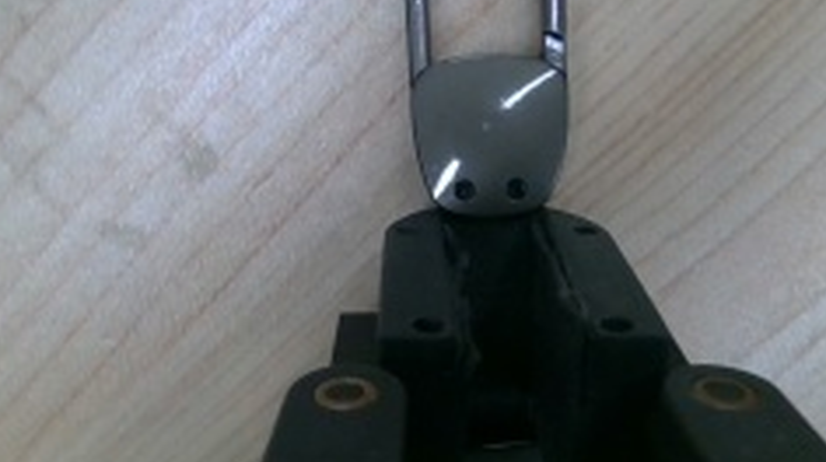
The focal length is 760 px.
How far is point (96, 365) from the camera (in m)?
0.118
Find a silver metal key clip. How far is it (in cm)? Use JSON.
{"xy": [488, 99], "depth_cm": 8.6}
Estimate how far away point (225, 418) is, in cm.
12.0
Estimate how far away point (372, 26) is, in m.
0.107
